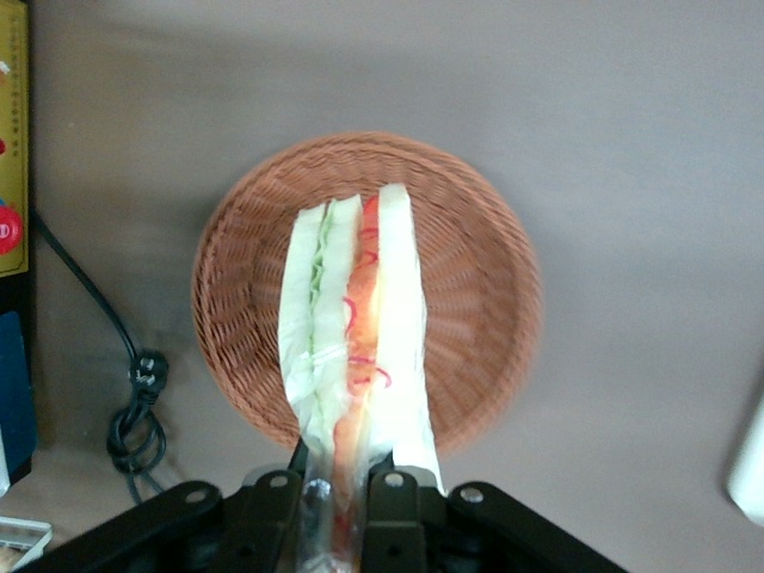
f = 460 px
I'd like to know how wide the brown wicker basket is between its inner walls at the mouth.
271 millimetres
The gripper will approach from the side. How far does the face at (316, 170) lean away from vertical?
38°
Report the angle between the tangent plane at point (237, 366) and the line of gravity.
36°
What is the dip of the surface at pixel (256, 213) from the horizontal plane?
53°
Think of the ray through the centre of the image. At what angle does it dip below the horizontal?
76°
